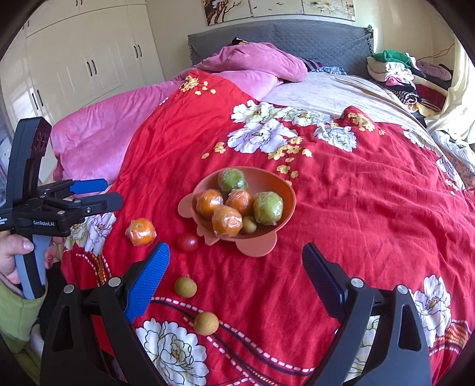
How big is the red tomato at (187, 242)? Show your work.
Real size ≈ 2.6 cm
Endpoints: (187, 233), (187, 253)
Size in the image = 253 - 233 = 20 px
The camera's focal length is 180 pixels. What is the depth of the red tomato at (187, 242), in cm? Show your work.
Distance = focal length * real size / size in the image = 180 * 2.6 / 20 = 23.4 cm
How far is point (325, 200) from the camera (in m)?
0.243
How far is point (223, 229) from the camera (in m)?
0.207
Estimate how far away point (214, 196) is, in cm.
25.4
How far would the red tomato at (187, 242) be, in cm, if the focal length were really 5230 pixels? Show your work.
Distance = focal length * real size / size in the image = 5230 * 2.6 / 20 = 679.9 cm
